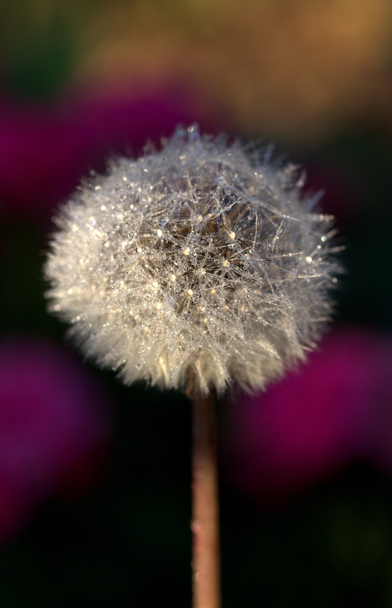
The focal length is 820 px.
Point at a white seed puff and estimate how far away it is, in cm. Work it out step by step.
Position in the image: (193, 267)
Opposite edges: (47, 262), (337, 269)
Apparent size = sqrt((337 - 47)^2 + (269 - 262)^2) = 290 px
True size ≈ 4.2 cm
Depth = focal length * true size / apparent size = 820 * 4.2 / 290 = 11.9 cm
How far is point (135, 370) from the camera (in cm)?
11.9
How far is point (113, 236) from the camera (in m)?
0.117
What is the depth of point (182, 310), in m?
0.111
